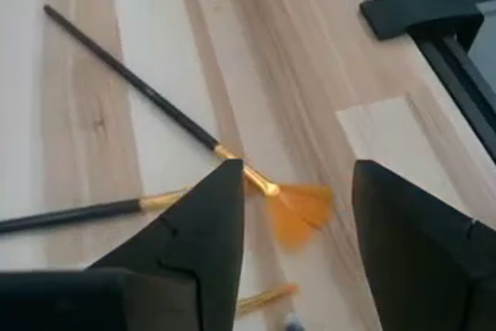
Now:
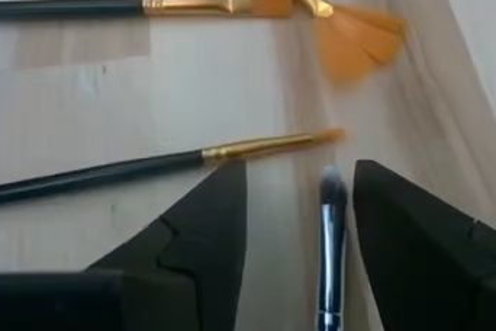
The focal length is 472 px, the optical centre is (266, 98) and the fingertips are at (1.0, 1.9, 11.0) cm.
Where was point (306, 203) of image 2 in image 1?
out of view
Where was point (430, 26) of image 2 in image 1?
[349, 192]
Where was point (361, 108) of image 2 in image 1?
[308, 265]
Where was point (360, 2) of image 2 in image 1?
[298, 179]
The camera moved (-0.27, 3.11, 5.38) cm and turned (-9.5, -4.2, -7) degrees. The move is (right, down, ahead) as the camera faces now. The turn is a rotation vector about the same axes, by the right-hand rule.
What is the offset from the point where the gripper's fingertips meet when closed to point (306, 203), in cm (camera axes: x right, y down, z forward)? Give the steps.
In image 1: out of view, so can't triangulate
Estimated depth ≈ 11.1 cm
Right of the camera = (x - centre x) × depth / focal length = (306 - 266) × 11.1 / 472 = 0.9 cm
Down from the camera = (y - centre y) × depth / focal length = (203 - 98) × 11.1 / 472 = 2.5 cm
Offset = (right, down, depth) - fingertips = (0.9, 2.5, 11.1) - (1.0, 1.9, 11.0) = (-0.1, 0.6, 0.1) cm
Would closing now pinch that exact spot? yes
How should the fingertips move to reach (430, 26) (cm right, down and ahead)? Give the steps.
In image 1: (349, 192)
Lens distortion: small
Without the rotation = (349, 192) rotated by (9.5, 4.2, 7) degrees = (376, 125)
Shift in y = 125 - 26 = 99 px
Pixels from centre = 125 - 98 = 27 px
Depth = (focal length × move down - pixels from centre × move ahead) / shift = (472 × 3.11 - 27 × 5.38) / 99 = (1467.92 - 145.26) / 99 = 1322.66 / 99 = 13.4 cm
Right of the camera = (x - centre x) × depth / focal length = (430 - 266) × 13.4 / 472 = 4.7 cm
Down from the camera = (y - centre y) × depth / focal length = (26 - 98) × 13.4 / 472 = -2.0 cm
Offset = (right, down, depth) - fingertips = (4.7, -2.0, 13.4) - (1.0, 1.9, 11.0) = (3.7, -3.9, 2.4) cm
Would closing now pinch that exact spot? no
